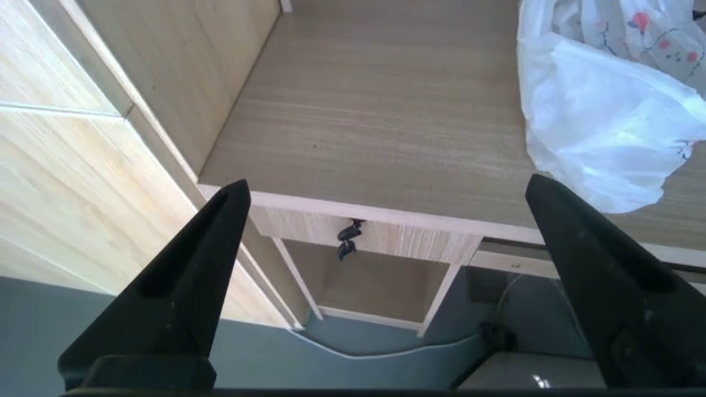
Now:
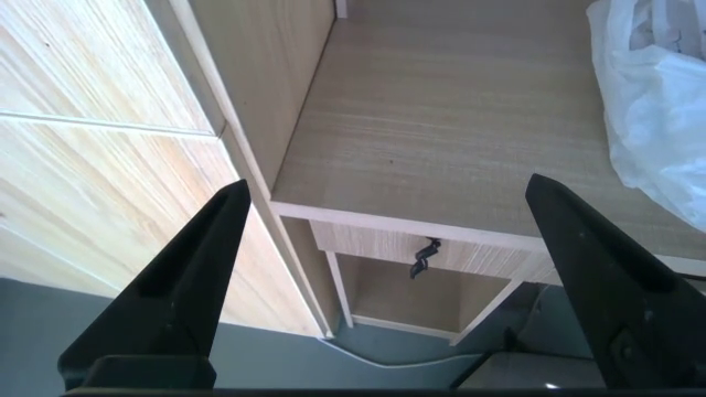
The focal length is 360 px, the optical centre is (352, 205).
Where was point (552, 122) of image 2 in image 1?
[475, 109]
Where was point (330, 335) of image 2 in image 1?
[299, 326]
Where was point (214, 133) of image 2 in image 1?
[119, 114]
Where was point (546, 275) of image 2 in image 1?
[474, 257]
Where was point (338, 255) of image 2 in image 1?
[285, 241]
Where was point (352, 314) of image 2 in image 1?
[318, 305]
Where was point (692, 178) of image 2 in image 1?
[585, 159]
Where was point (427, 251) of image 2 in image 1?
[349, 232]
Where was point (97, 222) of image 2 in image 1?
[44, 207]
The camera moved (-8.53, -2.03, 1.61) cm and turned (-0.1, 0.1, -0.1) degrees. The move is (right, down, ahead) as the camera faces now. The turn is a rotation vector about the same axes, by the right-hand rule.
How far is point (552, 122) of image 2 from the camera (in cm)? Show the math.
In image 1: (475, 109)
Lens distortion: small
Corrected for the turn = (475, 109) rotated by (0.1, -0.1, 0.1) degrees = (475, 109)
Shift in x = 475 - 552 = -77 px
Pixels from centre = 475 - 352 = 123 px
Depth = (focal length * move right - pixels from centre * move ahead) / shift = (360 * (-8.53) - 123 * 1.61) / (-77) = (-3070.8 - 198.03) / (-77) = -3268.83 / (-77) = 42.5 cm
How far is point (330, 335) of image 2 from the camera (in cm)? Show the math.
In image 1: (299, 326)
Lens distortion: small
Corrected for the turn = (299, 326) rotated by (0.1, -0.1, 0.1) degrees = (298, 325)
Shift in x = 298 - 330 = -32 px
Pixels from centre = 298 - 352 = -54 px
Depth = (focal length * move right - pixels from centre * move ahead) / shift = (360 * (-8.53) - (-54) * 1.61) / (-32) = (-3070.8 - (-86.94)) / (-32) = -2983.86 / (-32) = 93.2 cm
